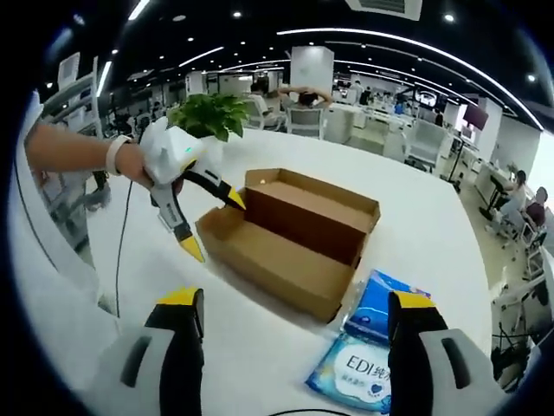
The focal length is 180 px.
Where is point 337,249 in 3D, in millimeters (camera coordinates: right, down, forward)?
(97, 77, 356)

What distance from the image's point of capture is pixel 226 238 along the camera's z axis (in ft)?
1.327

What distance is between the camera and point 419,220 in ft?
1.546

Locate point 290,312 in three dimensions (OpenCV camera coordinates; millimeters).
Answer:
(2, 175, 282)

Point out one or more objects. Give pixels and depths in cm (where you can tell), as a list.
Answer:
- packs (357,374)
- potted plant (210,114): 58.4 cm

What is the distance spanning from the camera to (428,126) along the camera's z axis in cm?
151.8

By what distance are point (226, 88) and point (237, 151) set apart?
5965mm

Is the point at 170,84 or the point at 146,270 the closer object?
the point at 146,270

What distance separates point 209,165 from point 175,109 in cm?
56.2

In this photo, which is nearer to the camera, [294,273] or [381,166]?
[294,273]

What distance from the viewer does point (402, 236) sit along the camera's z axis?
421mm

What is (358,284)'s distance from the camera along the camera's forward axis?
0.321m

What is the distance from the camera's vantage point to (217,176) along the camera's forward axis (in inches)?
11.13

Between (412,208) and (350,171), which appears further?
(350,171)

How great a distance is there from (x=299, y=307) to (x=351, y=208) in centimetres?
28.3

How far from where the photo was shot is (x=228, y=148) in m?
0.885

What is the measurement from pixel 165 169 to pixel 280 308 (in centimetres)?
27.7

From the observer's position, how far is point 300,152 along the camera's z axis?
2.755 ft
